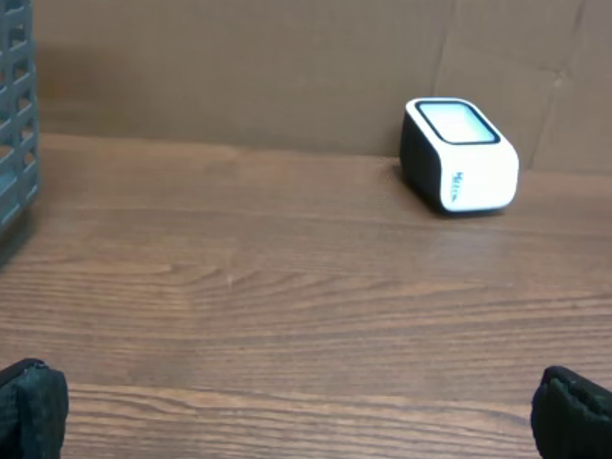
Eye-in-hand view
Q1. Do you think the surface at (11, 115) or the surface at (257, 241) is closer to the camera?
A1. The surface at (11, 115).

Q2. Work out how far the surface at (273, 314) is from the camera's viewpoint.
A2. Approx. 36.0 cm.

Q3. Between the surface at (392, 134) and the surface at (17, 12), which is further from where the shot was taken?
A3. The surface at (392, 134).

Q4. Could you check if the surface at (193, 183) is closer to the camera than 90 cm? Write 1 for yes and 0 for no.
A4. 1

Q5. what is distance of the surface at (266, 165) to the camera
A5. Approx. 57.0 cm.

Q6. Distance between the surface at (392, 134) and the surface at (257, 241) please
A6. Approx. 27.1 cm.

